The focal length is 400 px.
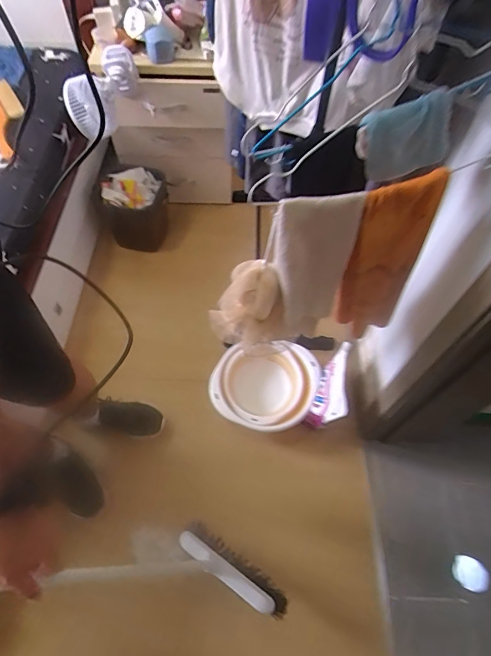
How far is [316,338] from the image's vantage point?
4.570 ft

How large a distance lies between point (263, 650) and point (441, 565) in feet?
1.614

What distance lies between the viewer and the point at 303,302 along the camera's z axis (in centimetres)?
71.5

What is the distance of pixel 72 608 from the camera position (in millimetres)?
992

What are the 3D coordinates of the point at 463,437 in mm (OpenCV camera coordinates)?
(650, 325, 1185)

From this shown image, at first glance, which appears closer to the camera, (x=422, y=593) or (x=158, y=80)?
(x=422, y=593)

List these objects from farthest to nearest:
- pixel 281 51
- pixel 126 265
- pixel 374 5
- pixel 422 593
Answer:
1. pixel 126 265
2. pixel 422 593
3. pixel 281 51
4. pixel 374 5

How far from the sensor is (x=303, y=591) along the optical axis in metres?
1.009

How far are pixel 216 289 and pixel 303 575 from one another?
0.999 metres

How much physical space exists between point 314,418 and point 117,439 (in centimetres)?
60.4

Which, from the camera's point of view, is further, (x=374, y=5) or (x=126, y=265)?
(x=126, y=265)

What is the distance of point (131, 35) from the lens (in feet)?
4.188

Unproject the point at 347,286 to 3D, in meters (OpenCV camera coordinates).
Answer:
(0.193, -0.078, 0.748)

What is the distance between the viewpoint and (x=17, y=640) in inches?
38.10

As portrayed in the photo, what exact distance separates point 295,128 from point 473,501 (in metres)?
1.039

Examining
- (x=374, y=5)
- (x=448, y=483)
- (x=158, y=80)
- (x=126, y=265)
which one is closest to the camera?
(x=374, y=5)

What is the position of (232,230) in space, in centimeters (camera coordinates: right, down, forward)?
(-5.6, -42.0, 170.4)

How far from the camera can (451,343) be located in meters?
0.753

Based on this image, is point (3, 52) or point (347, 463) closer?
point (347, 463)

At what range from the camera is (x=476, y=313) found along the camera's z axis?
2.149 feet

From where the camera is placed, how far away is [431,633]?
94.6 centimetres

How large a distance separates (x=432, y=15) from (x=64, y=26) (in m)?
1.547

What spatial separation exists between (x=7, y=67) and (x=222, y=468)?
1.544 metres
